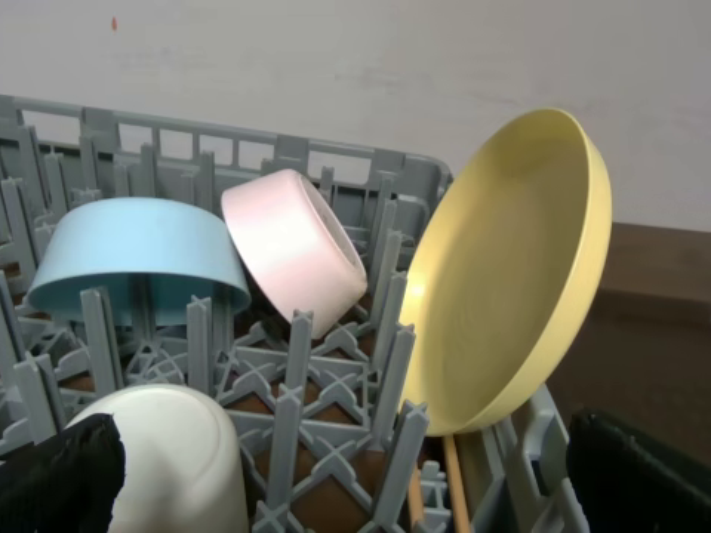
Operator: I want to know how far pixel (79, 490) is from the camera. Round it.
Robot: It's 0.08 m away.
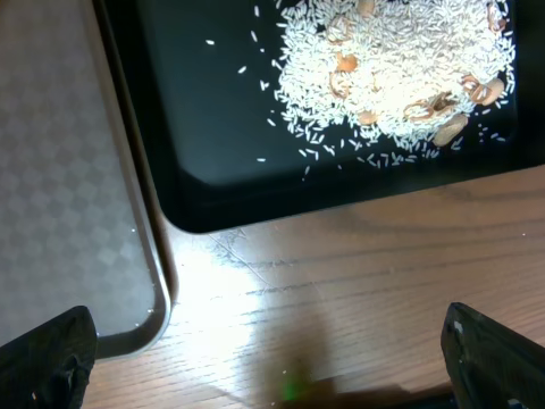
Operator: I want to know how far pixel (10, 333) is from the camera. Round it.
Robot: It's 0.29 m away.
